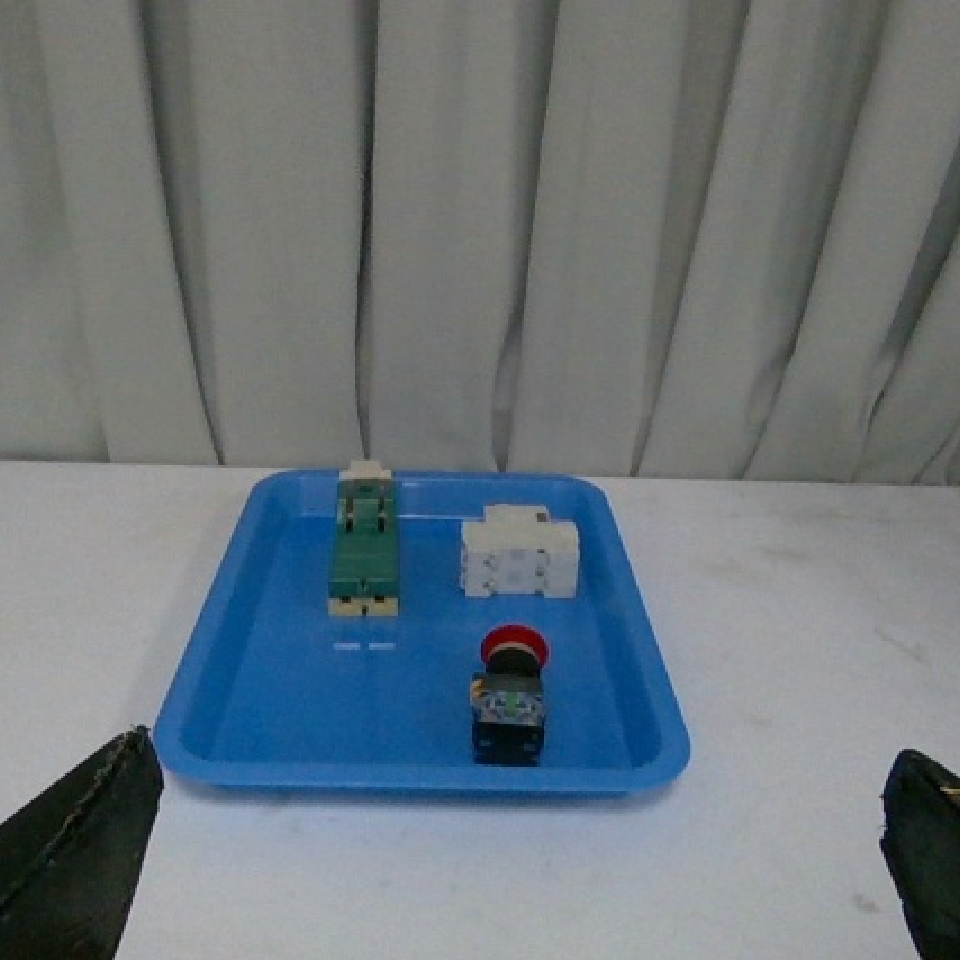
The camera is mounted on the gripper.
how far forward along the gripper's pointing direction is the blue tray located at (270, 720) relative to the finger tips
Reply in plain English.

To be level with the blue tray located at (270, 720), the gripper must still advance 0.304 metres.

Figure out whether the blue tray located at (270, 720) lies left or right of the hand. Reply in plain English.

The blue tray located at (270, 720) lies to the gripper's left.

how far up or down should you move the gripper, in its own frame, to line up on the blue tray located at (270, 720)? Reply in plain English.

The gripper's vertical error to the blue tray located at (270, 720), expressed in its own frame, is 0.257 metres down.

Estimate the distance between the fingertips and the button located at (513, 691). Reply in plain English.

The Euclidean distance from the gripper fingertips to the button located at (513, 691) is 0.367 metres.

